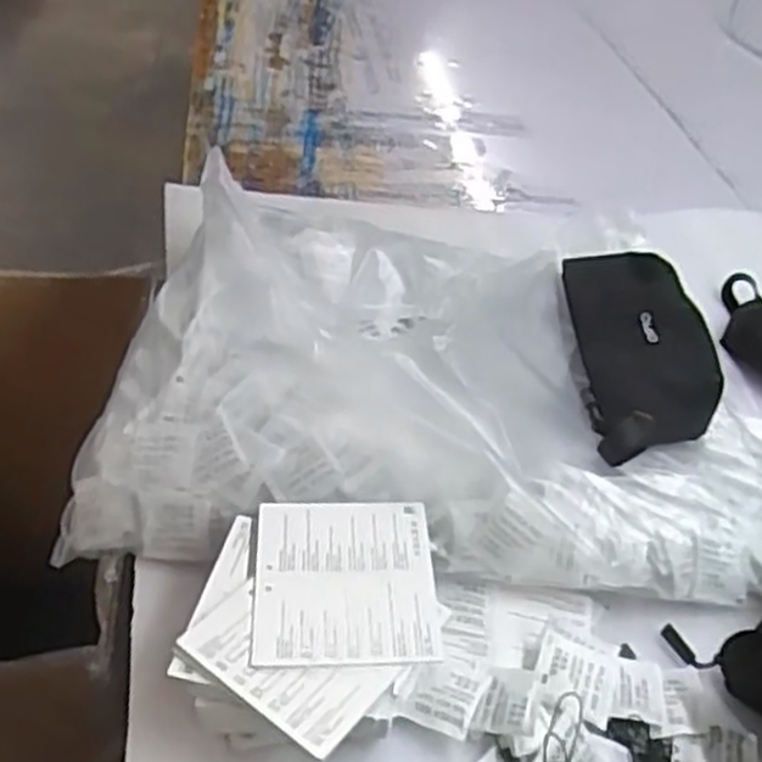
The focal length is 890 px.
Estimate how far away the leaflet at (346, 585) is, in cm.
45.0
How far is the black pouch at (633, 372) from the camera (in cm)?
63.7
